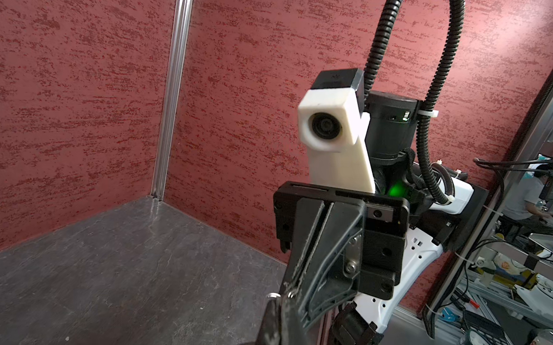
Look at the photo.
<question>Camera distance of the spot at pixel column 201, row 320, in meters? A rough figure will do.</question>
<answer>0.53 m</answer>
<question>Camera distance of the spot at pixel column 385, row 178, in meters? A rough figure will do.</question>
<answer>0.25 m</answer>
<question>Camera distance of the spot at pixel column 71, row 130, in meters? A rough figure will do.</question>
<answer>0.60 m</answer>
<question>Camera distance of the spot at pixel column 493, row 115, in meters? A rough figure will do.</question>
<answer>0.60 m</answer>
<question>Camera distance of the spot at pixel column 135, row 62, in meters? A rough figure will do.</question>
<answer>0.71 m</answer>
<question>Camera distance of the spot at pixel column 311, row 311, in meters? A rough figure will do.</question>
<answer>0.13 m</answer>
